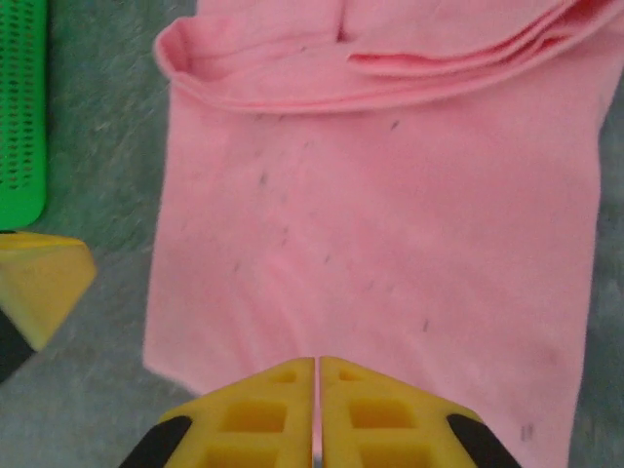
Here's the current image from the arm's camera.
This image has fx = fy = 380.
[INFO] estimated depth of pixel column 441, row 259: 14.5 cm
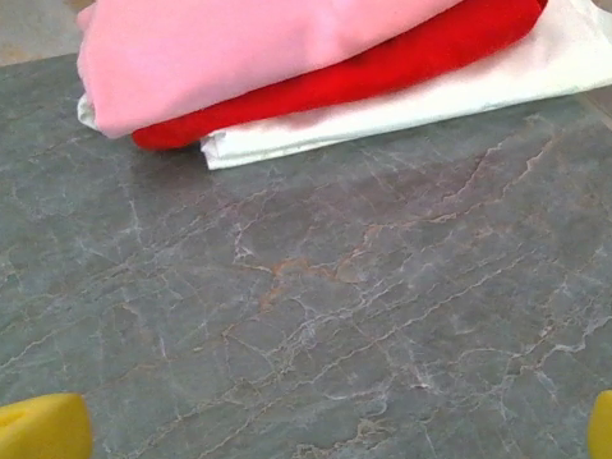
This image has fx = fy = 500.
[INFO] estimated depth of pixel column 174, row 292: 22.7 cm
